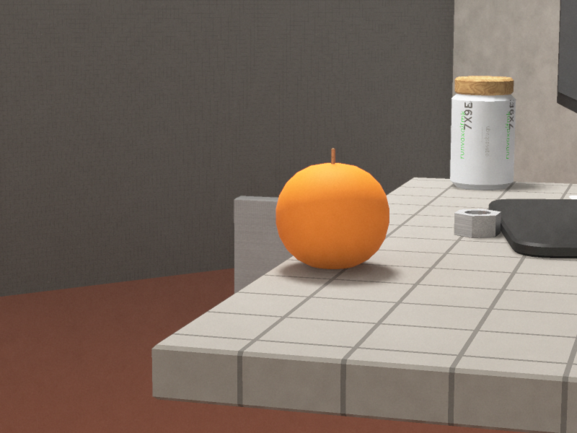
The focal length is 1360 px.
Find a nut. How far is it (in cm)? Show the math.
Pixel: (477, 223)
Opposite edges: (454, 223), (500, 223)
Size in the image = 500 - 454 = 46 px
Physical size ≈ 3.4 cm
Depth = focal length × physical size / size in the image = 1360 × 3.4 / 46 = 100.5 cm
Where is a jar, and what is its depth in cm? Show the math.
Pixel: (482, 133)
Opposite edges: (481, 190), (484, 76)
Size in the image = √((484 - 481)² + (190 - 76)²) = 114 px
Physical size ≈ 10.6 cm
Depth = focal length × physical size / size in the image = 1360 × 10.6 / 114 = 126.5 cm
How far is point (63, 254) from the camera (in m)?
4.423
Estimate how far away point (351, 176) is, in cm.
88.6
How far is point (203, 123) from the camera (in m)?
4.642
